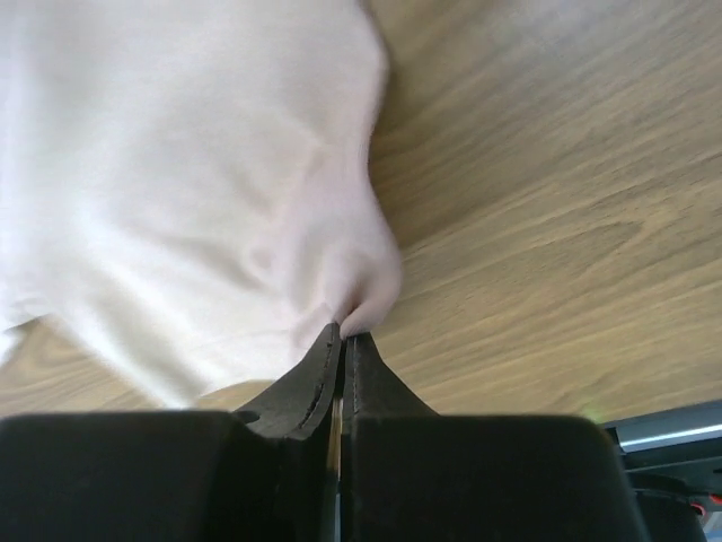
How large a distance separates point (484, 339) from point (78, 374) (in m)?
0.211

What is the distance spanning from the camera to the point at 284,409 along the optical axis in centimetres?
7.7

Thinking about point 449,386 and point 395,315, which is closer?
point 395,315

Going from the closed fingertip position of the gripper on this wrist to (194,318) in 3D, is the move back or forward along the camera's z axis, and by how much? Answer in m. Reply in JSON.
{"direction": "forward", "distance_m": 0.038}

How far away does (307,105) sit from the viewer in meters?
0.119

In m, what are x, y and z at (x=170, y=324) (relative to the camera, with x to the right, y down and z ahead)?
(-0.083, 0.022, 0.192)

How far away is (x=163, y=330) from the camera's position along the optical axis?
0.639 ft

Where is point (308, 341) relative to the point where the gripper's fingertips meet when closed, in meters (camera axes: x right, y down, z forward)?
(-0.017, 0.008, 0.034)

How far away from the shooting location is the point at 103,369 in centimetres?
22.9

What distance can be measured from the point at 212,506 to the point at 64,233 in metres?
0.166

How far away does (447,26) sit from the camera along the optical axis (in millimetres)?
103

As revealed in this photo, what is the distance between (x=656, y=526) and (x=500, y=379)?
11.6 cm

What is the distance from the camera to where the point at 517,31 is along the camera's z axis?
102 millimetres

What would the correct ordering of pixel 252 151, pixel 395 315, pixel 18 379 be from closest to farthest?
pixel 252 151 < pixel 395 315 < pixel 18 379

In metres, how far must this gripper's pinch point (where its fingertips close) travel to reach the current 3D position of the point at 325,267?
0.024

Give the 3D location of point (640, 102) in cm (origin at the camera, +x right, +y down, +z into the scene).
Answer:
(6.9, -4.3, 11.0)

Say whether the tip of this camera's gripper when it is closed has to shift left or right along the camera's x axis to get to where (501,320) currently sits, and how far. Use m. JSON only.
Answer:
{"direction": "right", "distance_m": 0.059}

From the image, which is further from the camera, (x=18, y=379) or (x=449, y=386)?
(x=18, y=379)

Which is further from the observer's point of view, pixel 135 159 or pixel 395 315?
pixel 395 315

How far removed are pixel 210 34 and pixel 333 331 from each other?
0.084 m

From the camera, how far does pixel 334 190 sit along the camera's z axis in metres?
0.135

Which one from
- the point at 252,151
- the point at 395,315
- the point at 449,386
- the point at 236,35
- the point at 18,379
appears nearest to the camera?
the point at 236,35

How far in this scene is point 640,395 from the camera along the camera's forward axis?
0.201m

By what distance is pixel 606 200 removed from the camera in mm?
131

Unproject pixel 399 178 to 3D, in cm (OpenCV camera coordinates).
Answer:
(1.1, -2.8, 13.3)

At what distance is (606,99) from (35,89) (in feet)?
0.509

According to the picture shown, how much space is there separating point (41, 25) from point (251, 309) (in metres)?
0.109
